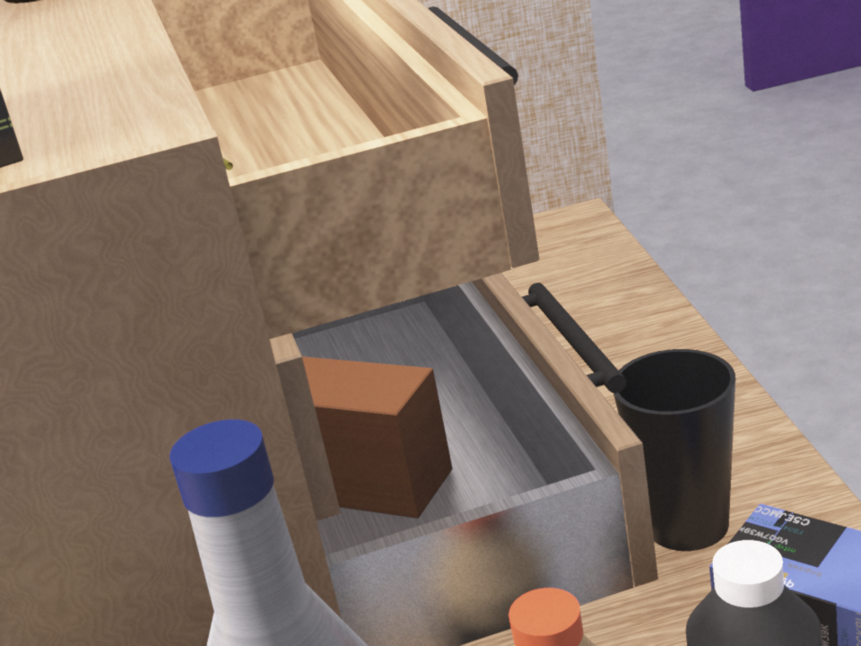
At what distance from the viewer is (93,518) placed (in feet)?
1.797

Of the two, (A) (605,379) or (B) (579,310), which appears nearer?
(A) (605,379)

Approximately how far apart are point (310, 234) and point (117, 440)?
0.109m

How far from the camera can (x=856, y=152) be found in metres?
3.182

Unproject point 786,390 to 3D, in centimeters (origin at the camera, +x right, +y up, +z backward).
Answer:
(60.8, -11.6, -238.7)

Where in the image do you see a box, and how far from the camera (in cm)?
(380,433), 71.0 cm

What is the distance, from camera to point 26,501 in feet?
1.760

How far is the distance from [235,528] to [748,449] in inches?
21.08

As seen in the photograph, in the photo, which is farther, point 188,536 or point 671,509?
point 671,509

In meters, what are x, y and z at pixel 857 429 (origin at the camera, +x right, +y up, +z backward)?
(0.691, -0.172, -2.256)

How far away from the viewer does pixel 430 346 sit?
0.888 m

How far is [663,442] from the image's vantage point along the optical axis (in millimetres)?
783

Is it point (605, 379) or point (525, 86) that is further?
point (525, 86)

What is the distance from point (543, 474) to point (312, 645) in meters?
0.291

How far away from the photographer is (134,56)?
60.7 cm

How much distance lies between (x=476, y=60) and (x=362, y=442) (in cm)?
24.0

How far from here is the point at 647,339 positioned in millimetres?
1049

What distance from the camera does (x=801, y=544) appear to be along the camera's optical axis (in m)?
0.706
